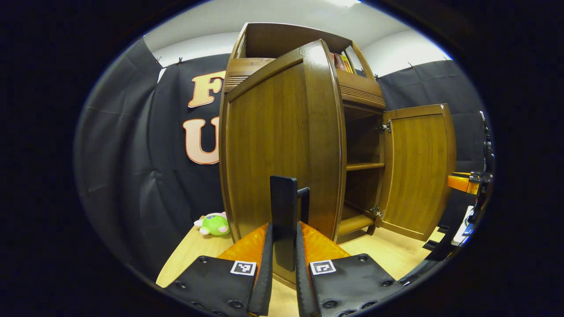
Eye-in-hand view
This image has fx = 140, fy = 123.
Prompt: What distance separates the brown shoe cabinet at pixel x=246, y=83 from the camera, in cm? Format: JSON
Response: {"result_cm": 24.0}

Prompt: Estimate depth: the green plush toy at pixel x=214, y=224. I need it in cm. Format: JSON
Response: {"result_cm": 50.2}

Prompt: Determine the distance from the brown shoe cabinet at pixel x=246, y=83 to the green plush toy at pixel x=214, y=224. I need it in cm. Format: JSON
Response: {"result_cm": 59.7}

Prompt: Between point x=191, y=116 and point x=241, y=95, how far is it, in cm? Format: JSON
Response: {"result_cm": 63.2}

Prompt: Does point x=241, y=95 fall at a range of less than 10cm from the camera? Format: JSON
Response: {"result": false}

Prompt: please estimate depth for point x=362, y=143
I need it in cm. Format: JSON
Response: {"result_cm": 53.4}

